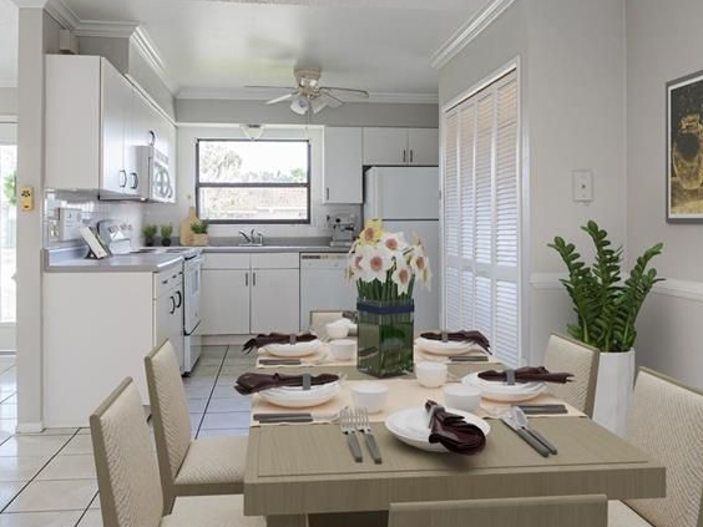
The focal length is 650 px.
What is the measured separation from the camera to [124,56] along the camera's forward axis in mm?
4324

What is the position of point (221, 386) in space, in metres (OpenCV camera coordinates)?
(-0.95, 0.89, 4.78)

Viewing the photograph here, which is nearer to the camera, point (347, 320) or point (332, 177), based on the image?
point (347, 320)

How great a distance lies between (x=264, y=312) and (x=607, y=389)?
12.7ft

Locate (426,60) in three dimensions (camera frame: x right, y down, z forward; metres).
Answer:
(0.64, -1.73, 5.39)

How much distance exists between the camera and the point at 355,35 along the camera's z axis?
464 centimetres

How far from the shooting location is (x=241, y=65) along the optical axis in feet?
17.9

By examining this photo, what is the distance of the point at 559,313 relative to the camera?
3462mm

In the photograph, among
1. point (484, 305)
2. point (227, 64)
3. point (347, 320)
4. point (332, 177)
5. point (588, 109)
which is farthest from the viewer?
point (332, 177)

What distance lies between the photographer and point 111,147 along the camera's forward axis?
154 inches

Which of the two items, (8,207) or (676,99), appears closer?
(676,99)

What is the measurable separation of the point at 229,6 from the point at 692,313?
3.07 metres

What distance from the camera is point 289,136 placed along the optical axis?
7.06 metres

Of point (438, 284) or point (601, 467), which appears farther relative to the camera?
point (438, 284)

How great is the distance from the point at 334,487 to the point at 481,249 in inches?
124

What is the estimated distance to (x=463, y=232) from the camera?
4658 millimetres

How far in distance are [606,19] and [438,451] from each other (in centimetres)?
286

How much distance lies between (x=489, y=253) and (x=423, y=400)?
7.99ft

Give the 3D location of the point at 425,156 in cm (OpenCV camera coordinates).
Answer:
(79, -116, 688)

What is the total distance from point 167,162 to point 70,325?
2.69 m

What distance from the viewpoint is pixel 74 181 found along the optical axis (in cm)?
370

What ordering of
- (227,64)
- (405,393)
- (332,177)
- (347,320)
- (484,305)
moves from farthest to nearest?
(332,177) > (227,64) > (484,305) > (347,320) > (405,393)

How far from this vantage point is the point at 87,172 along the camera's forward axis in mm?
3711
